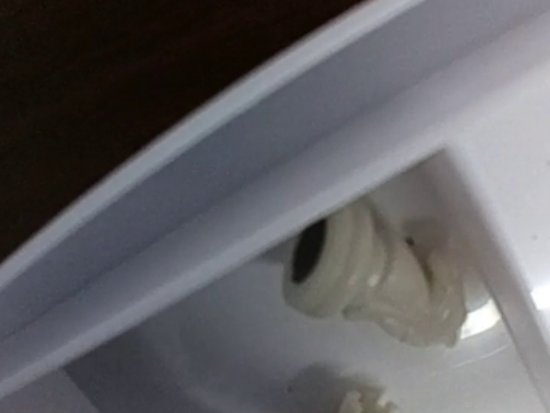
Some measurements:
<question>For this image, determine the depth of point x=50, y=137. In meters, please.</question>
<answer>~0.082m.</answer>
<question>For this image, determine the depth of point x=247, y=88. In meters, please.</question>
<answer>~0.037m.</answer>
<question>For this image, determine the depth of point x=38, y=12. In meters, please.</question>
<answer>~0.076m.</answer>
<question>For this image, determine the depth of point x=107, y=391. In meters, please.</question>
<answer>~0.093m.</answer>
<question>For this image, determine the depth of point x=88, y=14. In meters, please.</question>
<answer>~0.076m.</answer>
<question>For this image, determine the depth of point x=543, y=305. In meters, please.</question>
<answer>~0.080m.</answer>
